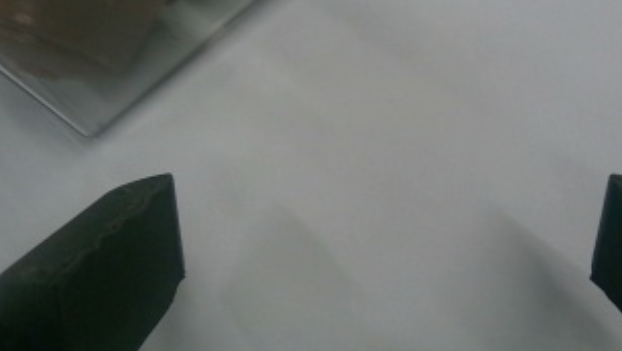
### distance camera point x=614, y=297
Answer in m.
0.08 meters

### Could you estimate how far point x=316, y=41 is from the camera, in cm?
14 centimeters

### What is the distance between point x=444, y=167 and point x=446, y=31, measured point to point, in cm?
5 centimeters

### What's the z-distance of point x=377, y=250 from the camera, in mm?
112 millimeters

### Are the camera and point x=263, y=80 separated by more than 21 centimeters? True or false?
false

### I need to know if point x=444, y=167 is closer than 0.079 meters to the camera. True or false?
false

